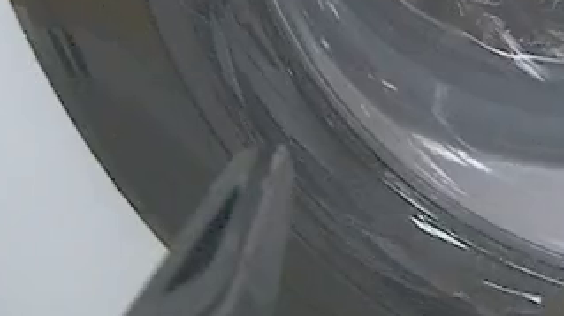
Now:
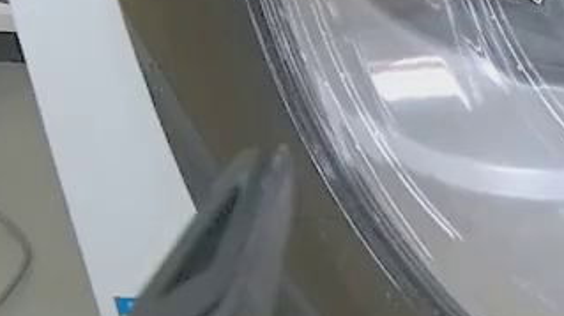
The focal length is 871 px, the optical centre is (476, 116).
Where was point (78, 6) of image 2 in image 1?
out of view
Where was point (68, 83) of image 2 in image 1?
out of view
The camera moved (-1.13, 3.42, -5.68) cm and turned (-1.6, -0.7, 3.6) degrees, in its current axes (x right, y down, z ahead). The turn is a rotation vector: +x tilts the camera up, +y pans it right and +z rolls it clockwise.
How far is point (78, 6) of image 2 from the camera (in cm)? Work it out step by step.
In image 1: out of view, so can't triangulate
Depth: about 44.8 cm
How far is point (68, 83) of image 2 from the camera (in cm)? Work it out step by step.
In image 1: out of view, so can't triangulate
Depth: about 47.8 cm
